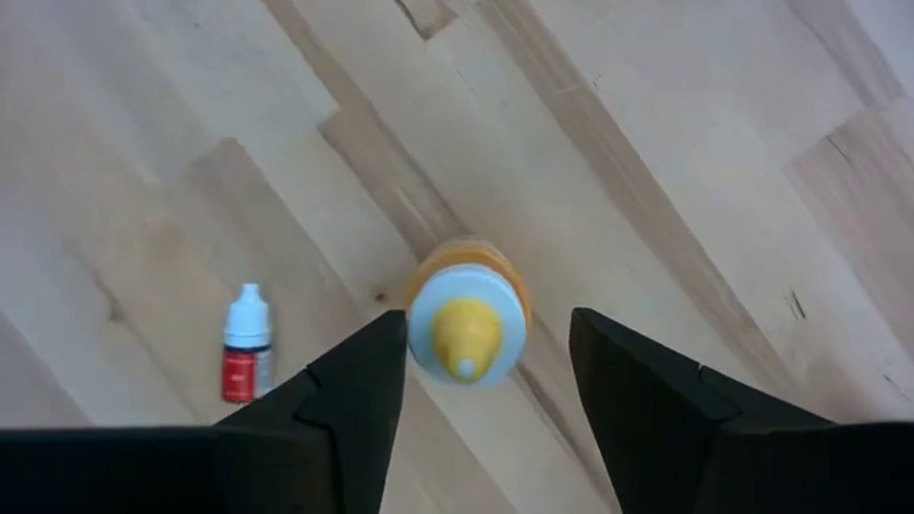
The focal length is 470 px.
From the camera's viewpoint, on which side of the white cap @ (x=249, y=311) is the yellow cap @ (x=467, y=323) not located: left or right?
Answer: left
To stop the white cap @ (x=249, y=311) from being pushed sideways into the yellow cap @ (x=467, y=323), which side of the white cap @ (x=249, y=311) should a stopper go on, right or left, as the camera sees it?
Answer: right
